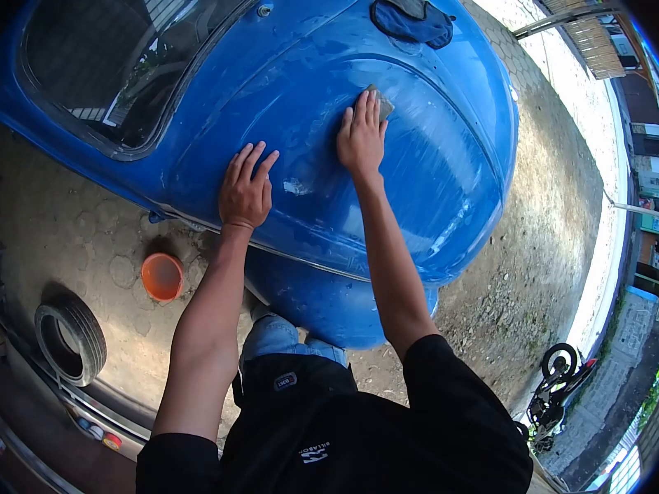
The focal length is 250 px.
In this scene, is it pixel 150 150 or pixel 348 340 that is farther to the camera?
pixel 348 340

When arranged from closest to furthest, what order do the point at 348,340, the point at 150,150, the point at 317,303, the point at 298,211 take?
the point at 150,150
the point at 298,211
the point at 317,303
the point at 348,340

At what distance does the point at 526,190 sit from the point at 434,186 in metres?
1.959

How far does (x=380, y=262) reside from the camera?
37.0 cm

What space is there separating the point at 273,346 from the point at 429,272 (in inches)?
20.15

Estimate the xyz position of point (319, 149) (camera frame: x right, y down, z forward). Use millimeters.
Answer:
(-17, -175, 431)

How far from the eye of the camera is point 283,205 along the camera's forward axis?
45.5cm

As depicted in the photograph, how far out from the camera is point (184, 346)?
21.1 centimetres

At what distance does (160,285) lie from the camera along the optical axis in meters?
1.033

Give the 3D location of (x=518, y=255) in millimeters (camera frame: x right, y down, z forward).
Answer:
(1710, 55, 1814)

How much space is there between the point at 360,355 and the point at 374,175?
4.722 feet

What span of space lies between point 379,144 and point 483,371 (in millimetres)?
2472

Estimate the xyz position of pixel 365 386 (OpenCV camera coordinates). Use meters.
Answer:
(0.269, 1.009, 1.624)

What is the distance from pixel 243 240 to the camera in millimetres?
394

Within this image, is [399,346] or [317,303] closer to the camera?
[399,346]

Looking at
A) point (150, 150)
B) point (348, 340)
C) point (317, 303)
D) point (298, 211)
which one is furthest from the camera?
point (348, 340)

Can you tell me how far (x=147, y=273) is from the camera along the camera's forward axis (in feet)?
3.255

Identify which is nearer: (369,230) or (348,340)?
(369,230)

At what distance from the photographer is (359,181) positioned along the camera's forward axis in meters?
0.386

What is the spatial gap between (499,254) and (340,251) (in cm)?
183.8

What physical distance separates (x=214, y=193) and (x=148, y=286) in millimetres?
963

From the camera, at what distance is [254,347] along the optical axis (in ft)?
1.789

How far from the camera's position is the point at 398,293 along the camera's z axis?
1.129 feet
